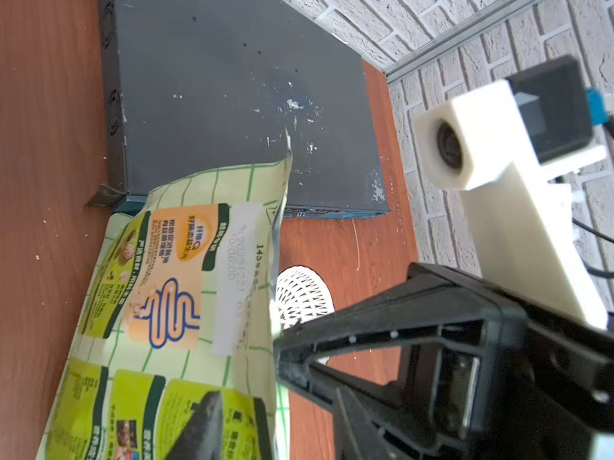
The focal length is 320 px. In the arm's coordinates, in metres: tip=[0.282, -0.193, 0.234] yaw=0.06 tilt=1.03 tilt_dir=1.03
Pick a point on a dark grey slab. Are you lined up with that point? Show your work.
Dark grey slab: pixel (223, 69)
Where the gripper would land if lowered straight down: (168, 376)
Gap right in the image ≈ 0.071 m
Gap up in the image ≈ 0.272 m
Image right, in the arm's axes = (cos(yaw), sin(yaw)) = (cos(0.06), sin(0.06)) = (0.998, 0.060)
Image up, in the arm's axes = (-sin(yaw), cos(yaw)) = (-0.060, 0.998)
Move = gap right · image right + gap up · image up = 0.071 · (0.998, 0.060) + 0.272 · (-0.060, 0.998) = (0.055, 0.276) m
New position = tip + move = (0.282, -0.193) + (0.055, 0.276) = (0.337, 0.083) m
Length of the move = √(0.055² + 0.276²) = 0.281 m
Lined up (within 0.02 m)? 0.281 ≥ 0.02, so no
